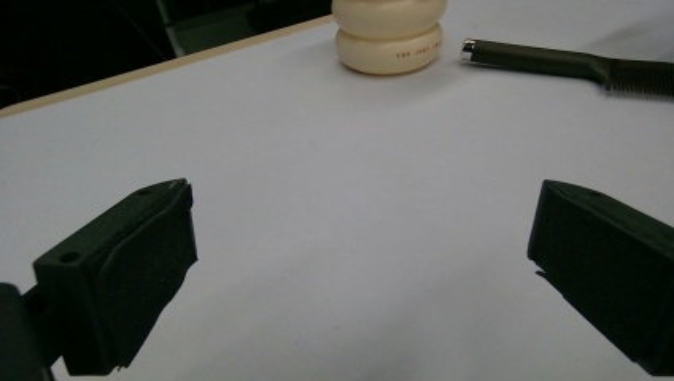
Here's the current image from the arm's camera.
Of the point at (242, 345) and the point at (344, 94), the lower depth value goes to the point at (242, 345).
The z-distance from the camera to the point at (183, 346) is 147 millimeters.
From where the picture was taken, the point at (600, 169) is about 207 millimeters away.
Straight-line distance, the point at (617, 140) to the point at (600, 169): 38 millimeters.
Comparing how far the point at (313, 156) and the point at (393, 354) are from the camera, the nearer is the point at (393, 354).
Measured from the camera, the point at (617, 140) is 226 millimeters away.
